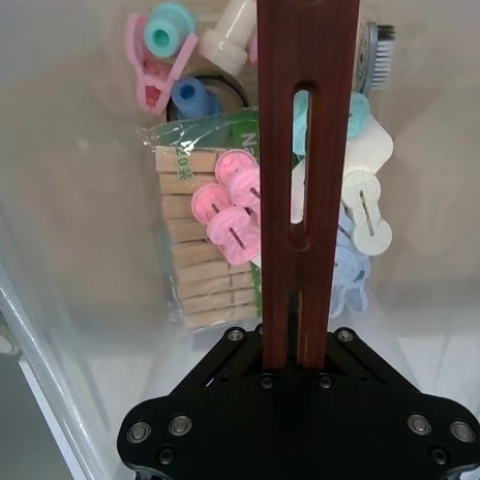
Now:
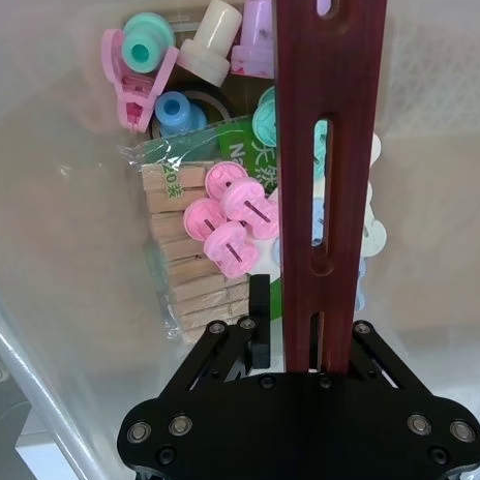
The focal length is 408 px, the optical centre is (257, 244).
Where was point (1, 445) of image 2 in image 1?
[7, 422]
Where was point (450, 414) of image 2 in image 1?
on the gripper
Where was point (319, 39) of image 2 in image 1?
on the gripper
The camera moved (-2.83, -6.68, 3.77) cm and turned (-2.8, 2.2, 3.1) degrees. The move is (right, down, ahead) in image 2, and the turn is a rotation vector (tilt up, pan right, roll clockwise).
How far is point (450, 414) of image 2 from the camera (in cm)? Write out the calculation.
In image 1: it moves with the camera, so can't triangulate
Estimated depth ≈ 11.2 cm
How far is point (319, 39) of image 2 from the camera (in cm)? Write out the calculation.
In image 1: it moves with the camera, so can't triangulate
Estimated depth ≈ 8.3 cm
